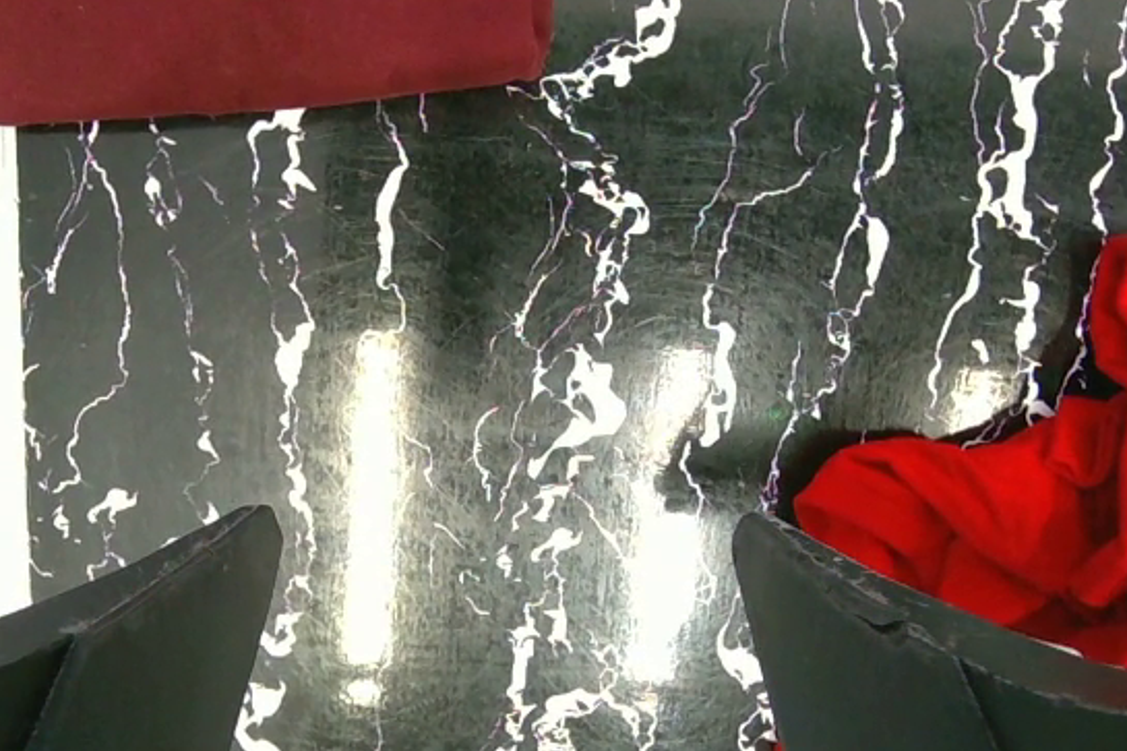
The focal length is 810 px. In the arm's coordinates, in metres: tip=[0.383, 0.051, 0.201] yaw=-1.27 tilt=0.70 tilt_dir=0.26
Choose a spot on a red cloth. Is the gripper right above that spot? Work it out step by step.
Red cloth: at (38, 21)
Spot straight below the gripper: (496, 394)
Error right in the picture ≈ -0.163 m
Error up in the picture ≈ 0.134 m
Picture right, in the arm's axes = (cos(yaw), sin(yaw)) = (cos(-1.27), sin(-1.27)) = (0.296, -0.955)
Picture up, in the arm's axes = (-sin(yaw), cos(yaw)) = (0.955, 0.296)
Move = error right · picture right + error up · picture up = -0.163 · (0.296, -0.955) + 0.134 · (0.955, 0.296) = (0.080, 0.195) m
Goal = tip + move = (0.383, 0.051) + (0.080, 0.195) = (0.463, 0.246) m
Distance to move = √(0.080² + 0.195²) = 0.211 m
Lined up (within 0.02 m)? 0.211 ≥ 0.02, so no
